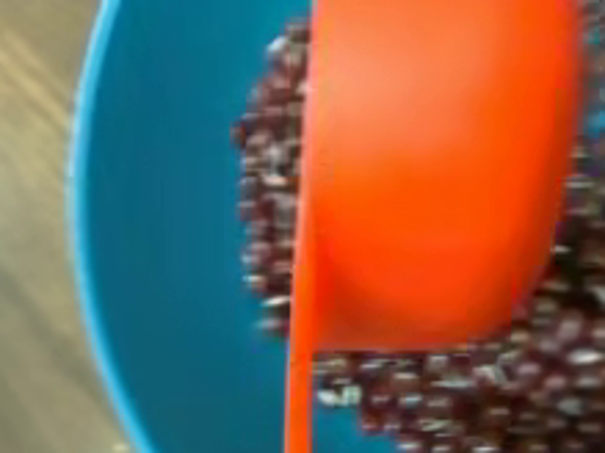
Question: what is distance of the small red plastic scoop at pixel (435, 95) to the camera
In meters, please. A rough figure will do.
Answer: ~0.09 m.

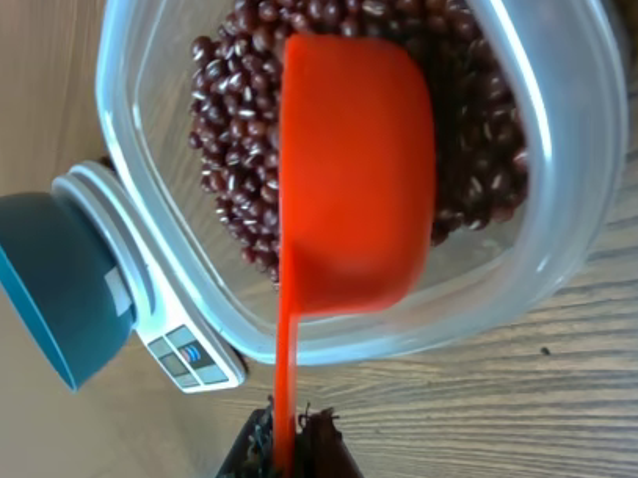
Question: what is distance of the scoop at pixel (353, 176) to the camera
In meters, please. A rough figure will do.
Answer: ~0.10 m.

